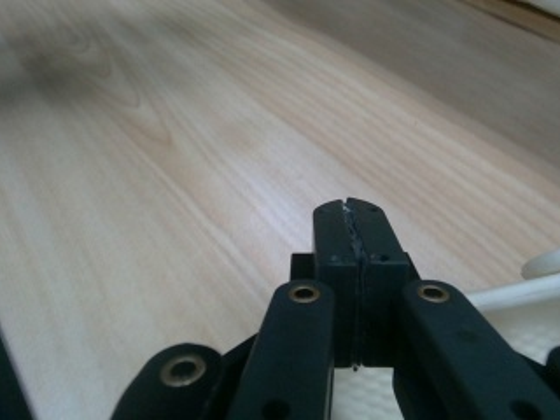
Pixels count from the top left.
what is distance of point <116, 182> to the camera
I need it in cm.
It's about 19.8 centimetres away.

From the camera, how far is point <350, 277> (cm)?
Close to 7.9 centimetres.

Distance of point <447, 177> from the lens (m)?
Close to 0.177 metres.

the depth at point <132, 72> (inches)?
Depth: 9.8 inches.

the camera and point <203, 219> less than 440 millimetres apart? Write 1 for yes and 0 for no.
1

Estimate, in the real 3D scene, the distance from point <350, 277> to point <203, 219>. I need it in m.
It's about 0.112 metres.

